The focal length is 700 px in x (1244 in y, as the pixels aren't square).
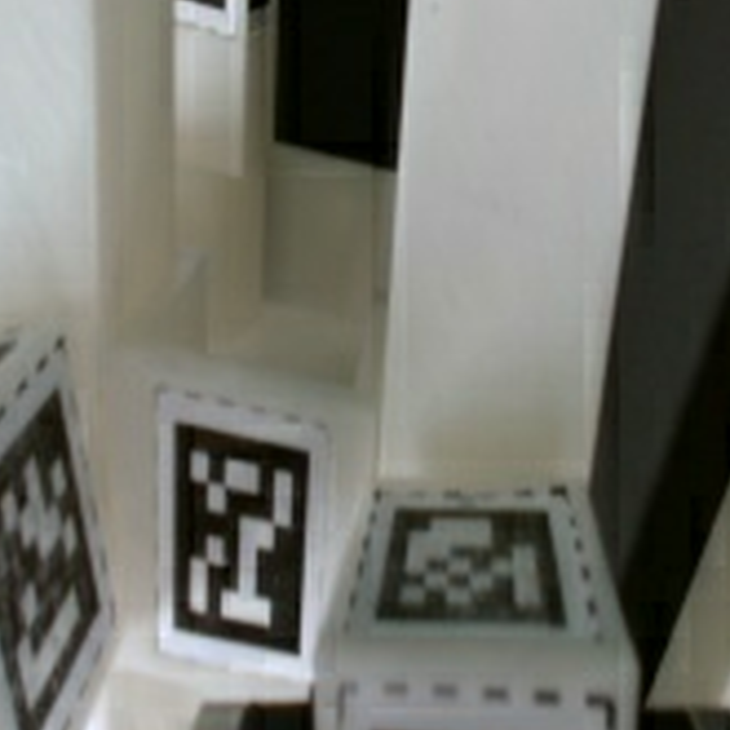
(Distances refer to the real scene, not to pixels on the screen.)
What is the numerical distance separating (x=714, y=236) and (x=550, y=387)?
0.119 metres

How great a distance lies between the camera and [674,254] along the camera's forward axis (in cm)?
18.6

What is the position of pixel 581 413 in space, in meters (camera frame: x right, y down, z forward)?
(0.029, 0.004, 0.091)

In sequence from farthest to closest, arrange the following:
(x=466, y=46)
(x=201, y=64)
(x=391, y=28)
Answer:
(x=391, y=28) → (x=201, y=64) → (x=466, y=46)

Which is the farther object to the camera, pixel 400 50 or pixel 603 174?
pixel 400 50

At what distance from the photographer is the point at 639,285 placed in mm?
189

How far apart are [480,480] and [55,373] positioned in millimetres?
56

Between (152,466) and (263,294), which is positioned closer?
(152,466)

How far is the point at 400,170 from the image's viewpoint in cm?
8.7

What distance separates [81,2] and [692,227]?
0.157m

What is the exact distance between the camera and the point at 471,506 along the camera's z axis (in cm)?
8.9

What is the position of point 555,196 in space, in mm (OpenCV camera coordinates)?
(24, -12, 86)

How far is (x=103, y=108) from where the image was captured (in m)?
0.091

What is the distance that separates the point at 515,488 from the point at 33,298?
65mm

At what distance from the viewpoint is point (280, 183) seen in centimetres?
18.2

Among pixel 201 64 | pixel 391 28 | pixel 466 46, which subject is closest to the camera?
pixel 466 46

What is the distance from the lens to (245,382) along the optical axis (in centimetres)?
10.1

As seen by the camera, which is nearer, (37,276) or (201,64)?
(37,276)

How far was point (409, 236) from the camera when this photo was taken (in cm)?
8.9

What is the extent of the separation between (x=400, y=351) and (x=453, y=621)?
1.17 inches

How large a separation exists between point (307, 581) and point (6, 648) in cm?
3.8

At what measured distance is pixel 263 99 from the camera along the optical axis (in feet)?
0.561

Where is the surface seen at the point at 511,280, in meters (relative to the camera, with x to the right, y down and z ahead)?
(0.019, -0.006, 0.088)
